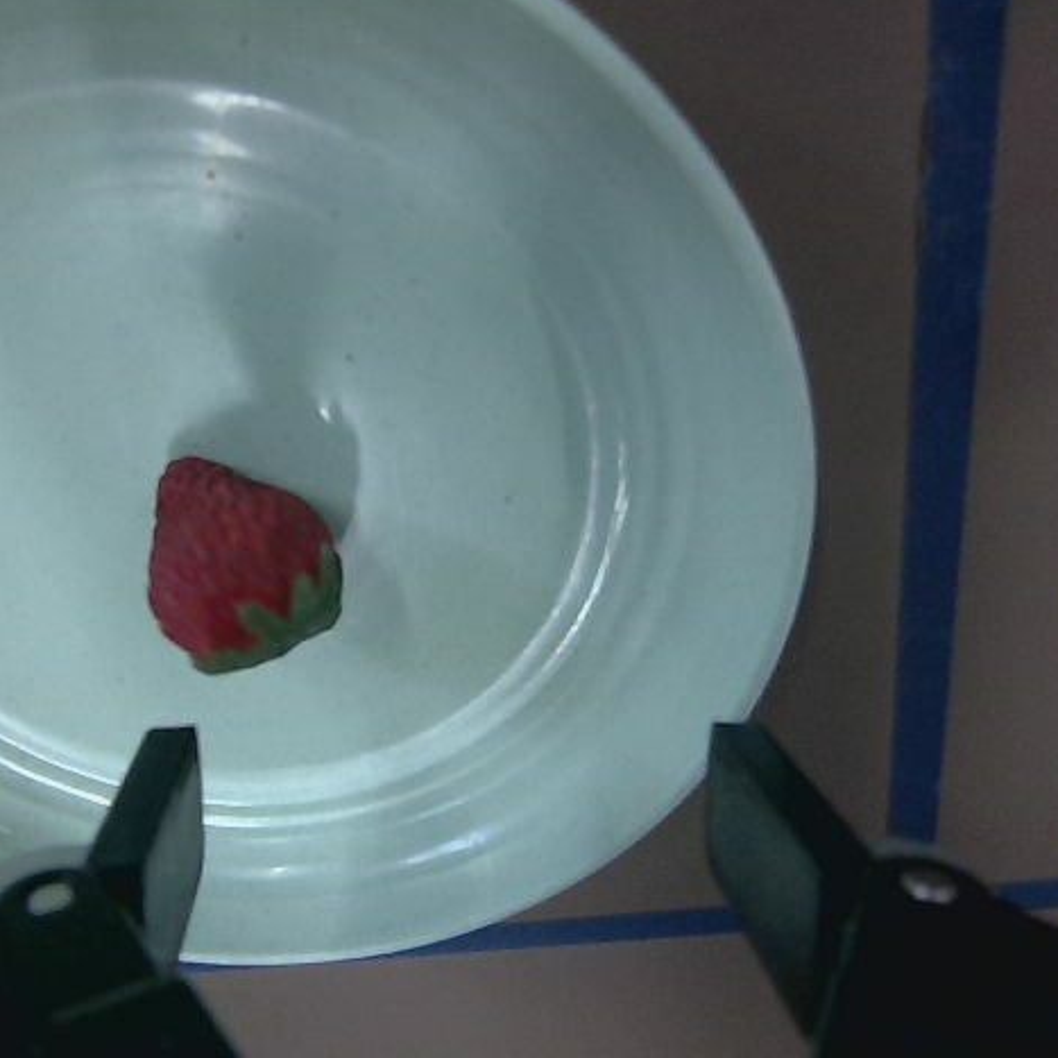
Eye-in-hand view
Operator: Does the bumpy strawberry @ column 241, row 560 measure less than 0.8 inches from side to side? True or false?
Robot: false
